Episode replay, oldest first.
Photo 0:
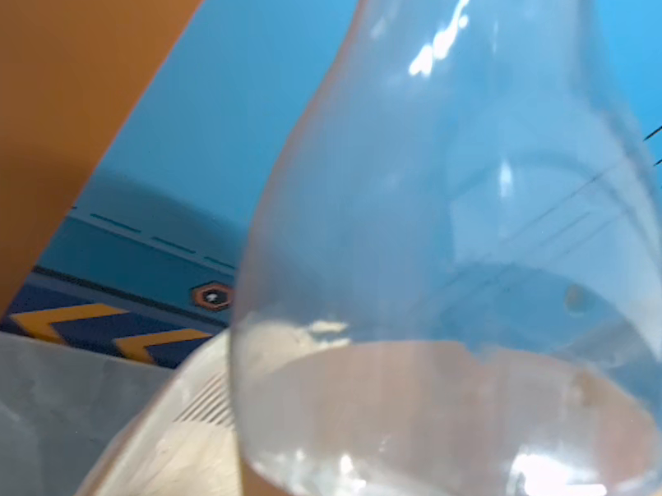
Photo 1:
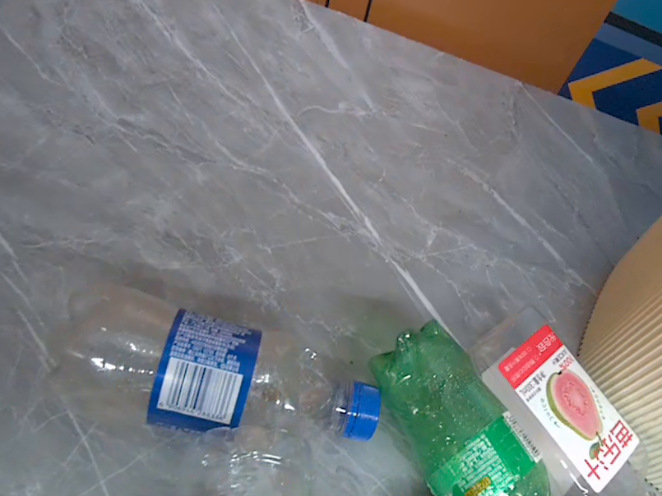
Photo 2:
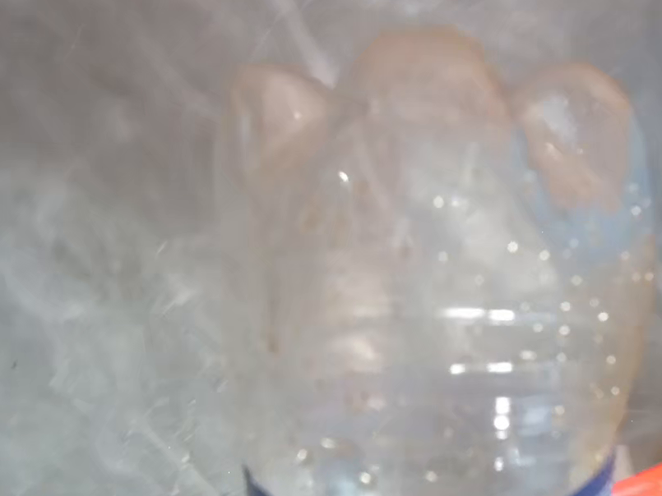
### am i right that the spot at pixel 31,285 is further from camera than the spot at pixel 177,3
No

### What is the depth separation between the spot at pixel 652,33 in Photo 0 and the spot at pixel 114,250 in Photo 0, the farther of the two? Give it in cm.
~12.4 cm

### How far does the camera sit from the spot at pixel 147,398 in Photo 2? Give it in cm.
~21.8 cm

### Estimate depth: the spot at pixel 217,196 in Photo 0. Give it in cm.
~45.9 cm

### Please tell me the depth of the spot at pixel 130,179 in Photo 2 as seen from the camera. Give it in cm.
~23.5 cm

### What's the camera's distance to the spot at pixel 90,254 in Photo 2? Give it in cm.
~22.6 cm

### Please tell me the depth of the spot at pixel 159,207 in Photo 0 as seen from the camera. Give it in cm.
~46.5 cm

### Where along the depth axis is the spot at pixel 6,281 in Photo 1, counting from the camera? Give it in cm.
~34.4 cm

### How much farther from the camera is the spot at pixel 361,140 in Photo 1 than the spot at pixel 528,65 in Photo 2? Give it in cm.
16.2 cm

